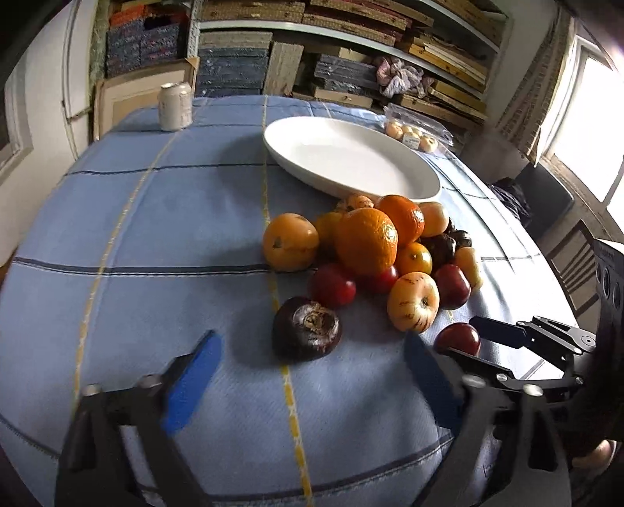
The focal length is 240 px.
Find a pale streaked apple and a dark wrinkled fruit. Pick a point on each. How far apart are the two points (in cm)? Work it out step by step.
Pale streaked apple: pixel (413, 305), depth ≈ 15.5 cm
Dark wrinkled fruit: pixel (306, 329), depth ≈ 14.1 cm
Offset in the image plane ≈ 7.5 cm
Depth offset = 15.5 - 14.1 = 1.4 cm
Straight-line distance = sqrt(offset in the image plane^2 + depth offset^2) = sqrt(7.5^2 + 1.4^2) = 7.6 cm
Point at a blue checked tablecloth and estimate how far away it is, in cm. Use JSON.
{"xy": [163, 218], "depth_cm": 19.9}
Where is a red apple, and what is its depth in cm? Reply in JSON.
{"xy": [457, 338], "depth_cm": 14.4}
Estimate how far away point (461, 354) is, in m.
0.125
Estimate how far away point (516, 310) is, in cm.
22.0
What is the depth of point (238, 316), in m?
0.158
